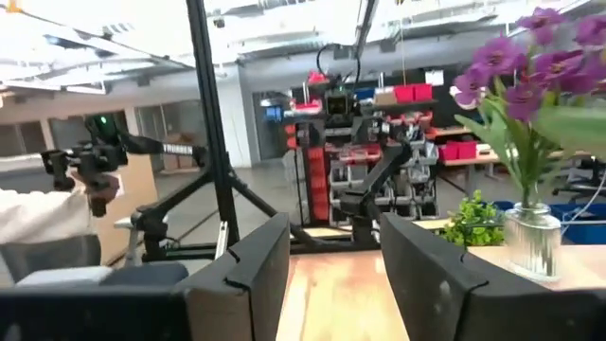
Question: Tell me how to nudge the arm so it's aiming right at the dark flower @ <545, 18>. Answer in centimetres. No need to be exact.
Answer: right by 21 cm and up by 9 cm

